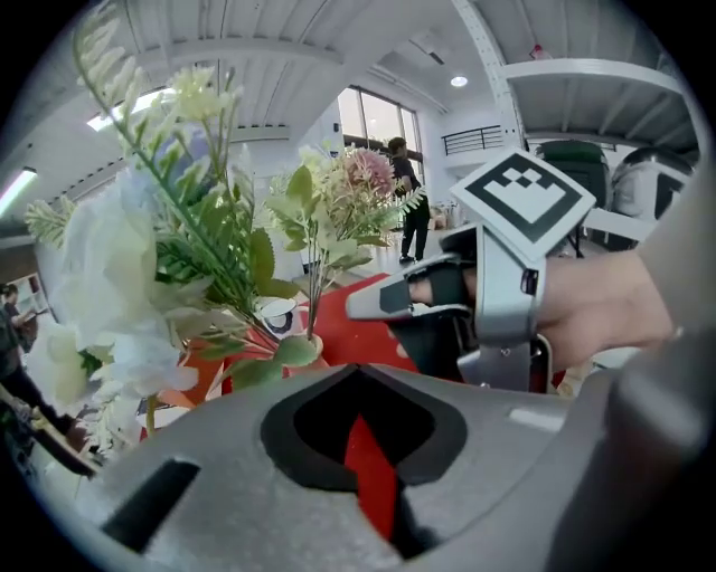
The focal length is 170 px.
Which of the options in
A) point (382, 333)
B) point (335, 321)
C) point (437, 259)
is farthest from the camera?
point (335, 321)

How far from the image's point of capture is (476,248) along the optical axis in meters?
0.08

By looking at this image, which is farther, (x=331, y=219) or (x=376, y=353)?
(x=376, y=353)

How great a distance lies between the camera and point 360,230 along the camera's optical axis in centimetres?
18.8

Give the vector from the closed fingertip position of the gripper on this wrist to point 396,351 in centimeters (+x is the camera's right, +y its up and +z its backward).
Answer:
(6.3, -7.6, -19.2)

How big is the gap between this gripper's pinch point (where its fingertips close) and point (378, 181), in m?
0.17

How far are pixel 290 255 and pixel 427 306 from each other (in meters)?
2.98

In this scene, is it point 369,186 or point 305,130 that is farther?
point 305,130

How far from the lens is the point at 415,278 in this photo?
10.6 cm

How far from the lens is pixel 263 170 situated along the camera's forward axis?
244.8cm

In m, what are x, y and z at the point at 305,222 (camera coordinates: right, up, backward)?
(-0.058, 0.066, -0.176)

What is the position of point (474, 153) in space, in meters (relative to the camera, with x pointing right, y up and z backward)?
(3.818, 4.269, -4.102)

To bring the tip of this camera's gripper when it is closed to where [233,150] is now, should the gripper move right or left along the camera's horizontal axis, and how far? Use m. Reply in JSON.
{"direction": "left", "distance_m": 2.128}

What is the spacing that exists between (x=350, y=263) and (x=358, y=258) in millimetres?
10

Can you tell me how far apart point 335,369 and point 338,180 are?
17.7 cm

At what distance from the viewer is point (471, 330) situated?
0.10m

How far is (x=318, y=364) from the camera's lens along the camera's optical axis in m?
0.16

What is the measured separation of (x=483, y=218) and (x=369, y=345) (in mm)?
305

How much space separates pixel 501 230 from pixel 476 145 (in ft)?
23.22

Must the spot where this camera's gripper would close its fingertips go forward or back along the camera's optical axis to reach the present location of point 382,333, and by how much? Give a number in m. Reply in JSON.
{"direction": "forward", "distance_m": 0.247}

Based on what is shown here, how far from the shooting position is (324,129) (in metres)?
2.83

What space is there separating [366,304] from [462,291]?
6.9cm

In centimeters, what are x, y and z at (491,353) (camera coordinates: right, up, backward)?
(7.0, -3.7, -7.2)

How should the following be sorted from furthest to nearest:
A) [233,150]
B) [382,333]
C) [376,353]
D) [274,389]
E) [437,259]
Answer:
[233,150] > [382,333] > [376,353] > [437,259] > [274,389]

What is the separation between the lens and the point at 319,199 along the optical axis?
16.8 cm

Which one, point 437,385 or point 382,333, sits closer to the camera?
point 437,385

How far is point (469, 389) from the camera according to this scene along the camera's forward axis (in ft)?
0.20
